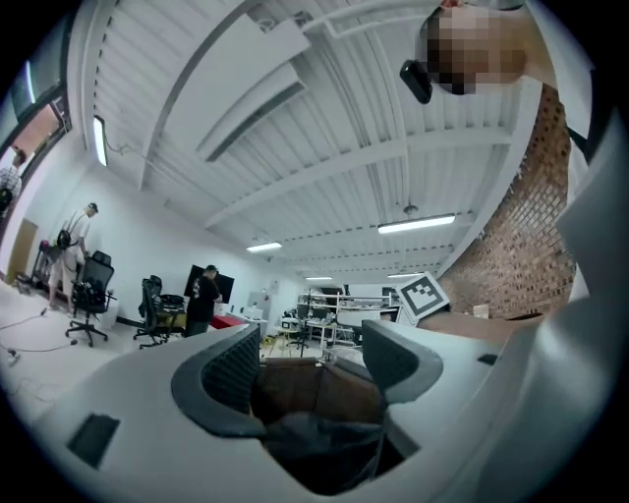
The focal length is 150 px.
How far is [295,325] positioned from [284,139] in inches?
145.46

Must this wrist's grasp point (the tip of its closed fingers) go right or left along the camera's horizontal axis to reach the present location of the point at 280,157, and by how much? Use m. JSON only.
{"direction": "left", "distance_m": 0.421}

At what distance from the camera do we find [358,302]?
17.276 feet

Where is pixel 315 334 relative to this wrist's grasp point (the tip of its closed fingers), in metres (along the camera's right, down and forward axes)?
(0.149, 3.397, 5.361)

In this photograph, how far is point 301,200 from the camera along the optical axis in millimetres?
2539

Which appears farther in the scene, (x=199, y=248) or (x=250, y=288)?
(x=250, y=288)

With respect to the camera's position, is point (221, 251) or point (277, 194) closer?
point (277, 194)

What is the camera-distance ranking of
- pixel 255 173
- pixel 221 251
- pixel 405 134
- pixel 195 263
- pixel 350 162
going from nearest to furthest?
pixel 405 134, pixel 350 162, pixel 255 173, pixel 195 263, pixel 221 251

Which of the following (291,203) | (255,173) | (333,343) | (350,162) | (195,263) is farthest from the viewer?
(333,343)

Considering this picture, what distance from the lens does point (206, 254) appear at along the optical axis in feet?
11.472

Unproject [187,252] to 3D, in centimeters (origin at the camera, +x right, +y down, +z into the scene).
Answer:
(-310.6, 10.1, 305.3)

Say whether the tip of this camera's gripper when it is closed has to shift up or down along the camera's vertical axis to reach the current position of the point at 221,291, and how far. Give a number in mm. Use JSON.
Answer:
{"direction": "down", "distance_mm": 1071}

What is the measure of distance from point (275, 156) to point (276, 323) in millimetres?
5133

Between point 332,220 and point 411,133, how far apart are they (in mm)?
2039

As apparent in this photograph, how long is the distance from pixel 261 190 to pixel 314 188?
854 millimetres

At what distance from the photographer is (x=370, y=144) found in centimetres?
144.3

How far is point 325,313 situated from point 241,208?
448.7 centimetres

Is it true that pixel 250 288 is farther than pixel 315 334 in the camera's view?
No

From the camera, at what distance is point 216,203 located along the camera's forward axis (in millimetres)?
2765

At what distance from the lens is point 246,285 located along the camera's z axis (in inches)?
174.82

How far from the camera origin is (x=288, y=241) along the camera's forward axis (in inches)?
162.35

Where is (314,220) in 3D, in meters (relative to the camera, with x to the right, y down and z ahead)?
(0.061, -0.598, 3.069)

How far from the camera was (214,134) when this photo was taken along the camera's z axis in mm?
1122

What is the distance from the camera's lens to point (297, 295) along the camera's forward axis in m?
5.754

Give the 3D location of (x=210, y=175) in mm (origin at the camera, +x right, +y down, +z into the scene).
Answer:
(-1688, -1231, 2043)

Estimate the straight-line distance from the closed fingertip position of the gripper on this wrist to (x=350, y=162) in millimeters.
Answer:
1837

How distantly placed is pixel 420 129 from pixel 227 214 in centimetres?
341.2
